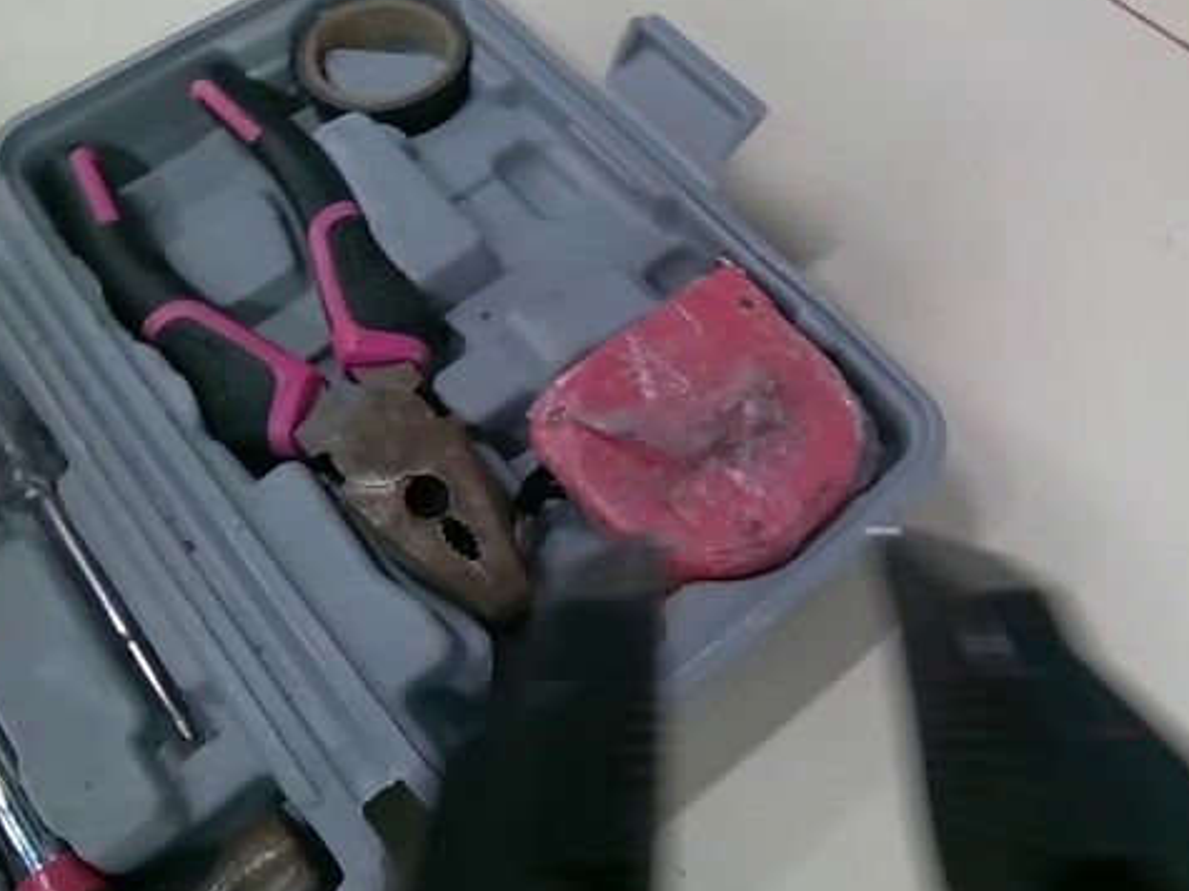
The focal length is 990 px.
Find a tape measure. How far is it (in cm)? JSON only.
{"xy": [702, 444], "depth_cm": 18.7}
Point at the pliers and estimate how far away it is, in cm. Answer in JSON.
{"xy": [404, 466], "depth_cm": 18.9}
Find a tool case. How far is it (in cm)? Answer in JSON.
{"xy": [561, 203], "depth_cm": 22.6}
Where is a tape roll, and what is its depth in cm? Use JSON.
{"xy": [384, 51], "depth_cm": 24.5}
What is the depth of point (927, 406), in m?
0.19
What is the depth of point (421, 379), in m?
0.20
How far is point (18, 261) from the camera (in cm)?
21.4
